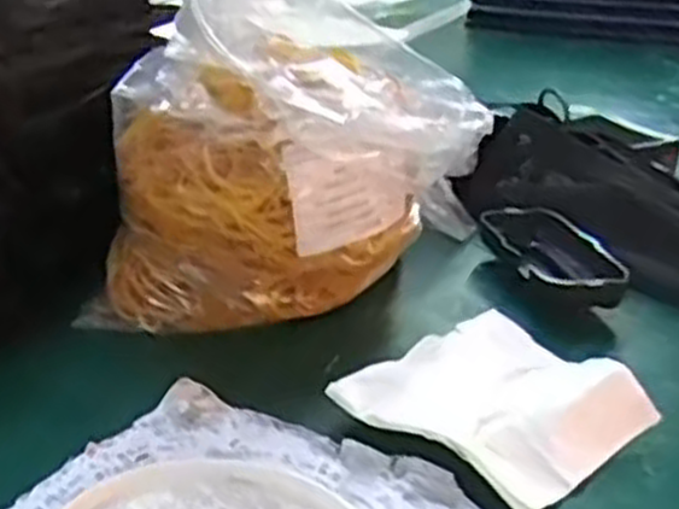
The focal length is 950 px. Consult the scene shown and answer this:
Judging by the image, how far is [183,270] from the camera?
0.489 metres

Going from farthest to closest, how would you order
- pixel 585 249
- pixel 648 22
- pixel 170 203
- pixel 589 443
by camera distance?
pixel 648 22, pixel 585 249, pixel 170 203, pixel 589 443

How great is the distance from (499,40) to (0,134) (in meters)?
0.949

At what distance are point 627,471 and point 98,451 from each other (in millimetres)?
223

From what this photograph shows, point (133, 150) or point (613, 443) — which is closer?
point (613, 443)

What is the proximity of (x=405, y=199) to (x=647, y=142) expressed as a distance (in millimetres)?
270

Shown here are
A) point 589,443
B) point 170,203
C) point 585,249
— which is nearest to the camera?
point 589,443

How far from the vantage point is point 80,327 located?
49.1 cm

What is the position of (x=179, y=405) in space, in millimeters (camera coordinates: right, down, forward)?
(-72, 68, 418)

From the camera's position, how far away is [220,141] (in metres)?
0.474

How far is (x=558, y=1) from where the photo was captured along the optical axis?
4.331 ft

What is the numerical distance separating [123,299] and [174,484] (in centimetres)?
16.4

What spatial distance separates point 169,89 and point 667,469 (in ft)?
0.977

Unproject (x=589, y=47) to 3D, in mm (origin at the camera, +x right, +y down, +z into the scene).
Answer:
(327, -272, 1278)

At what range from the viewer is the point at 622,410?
43.1cm

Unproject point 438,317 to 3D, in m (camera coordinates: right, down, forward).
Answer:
(0.055, 0.035, 0.536)

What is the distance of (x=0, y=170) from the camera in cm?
48.3

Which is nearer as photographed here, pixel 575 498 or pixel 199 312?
pixel 575 498

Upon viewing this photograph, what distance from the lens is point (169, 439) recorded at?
405 mm

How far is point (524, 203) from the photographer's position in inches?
24.88

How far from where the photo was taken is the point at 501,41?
129.9 cm

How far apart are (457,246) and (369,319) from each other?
0.410ft

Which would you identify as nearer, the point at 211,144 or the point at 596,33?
the point at 211,144
